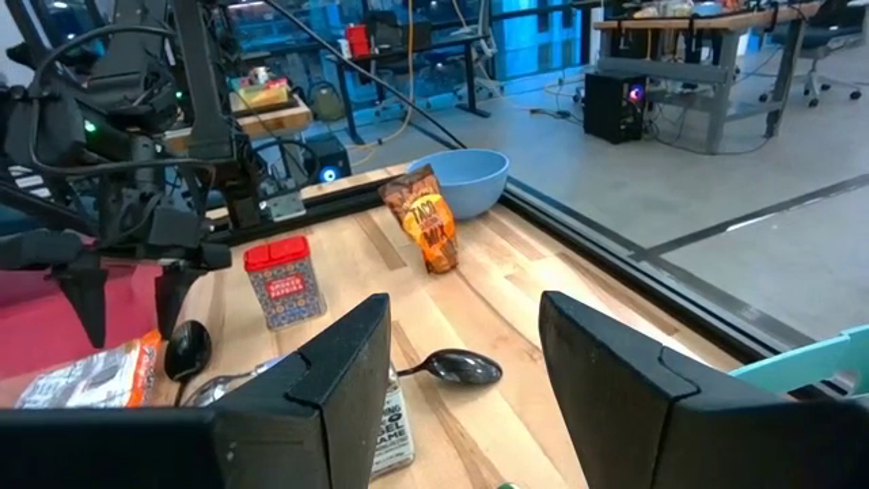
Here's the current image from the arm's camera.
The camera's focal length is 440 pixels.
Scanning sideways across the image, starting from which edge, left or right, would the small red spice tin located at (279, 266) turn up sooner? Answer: left
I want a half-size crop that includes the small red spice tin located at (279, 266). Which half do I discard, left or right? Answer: right
